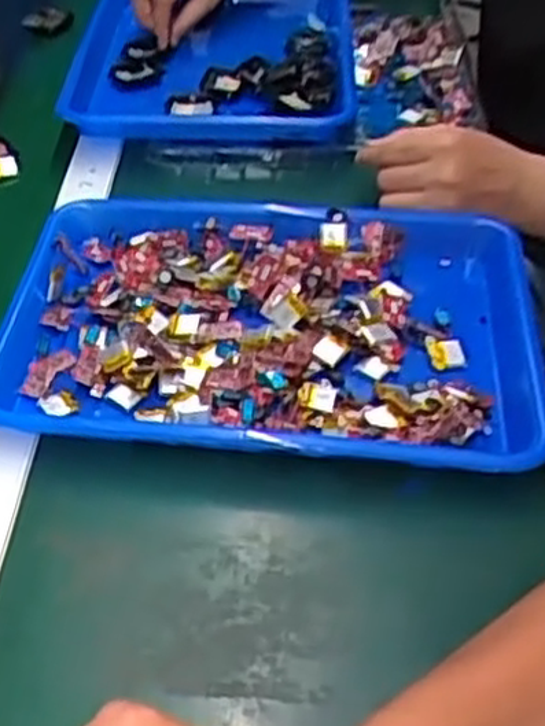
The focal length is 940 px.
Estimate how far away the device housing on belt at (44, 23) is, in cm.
103.5
